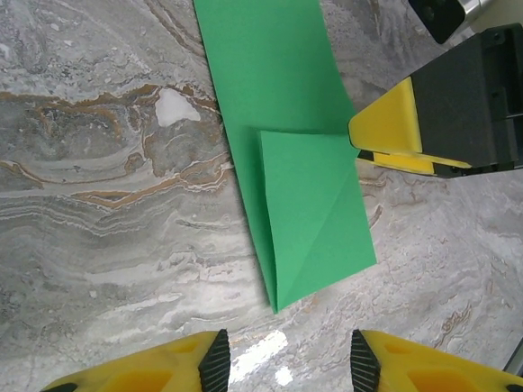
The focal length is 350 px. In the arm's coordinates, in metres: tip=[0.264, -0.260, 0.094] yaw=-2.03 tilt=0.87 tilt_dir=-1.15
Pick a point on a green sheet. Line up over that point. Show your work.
Green sheet: pixel (277, 83)
Spot straight below the gripper: (180, 322)
Gap right in the image: about 0.050 m
Gap up in the image: about 0.132 m
Image right, in the arm's axes = (cos(yaw), sin(yaw)) = (cos(-2.03), sin(-2.03)) = (-0.443, -0.896)
Image up, in the arm's axes = (-sin(yaw), cos(yaw)) = (0.896, -0.443)
Move = gap right * image right + gap up * image up = 0.050 * (-0.443, -0.896) + 0.132 * (0.896, -0.443) = (0.096, -0.103) m
New position = tip + move = (0.264, -0.260) + (0.096, -0.103) = (0.360, -0.363) m
Distance to move = sqrt(0.096^2 + (-0.103)^2) = 0.141 m
Lined up to begin with (within 0.02 m)? 0.141 >= 0.02, so no
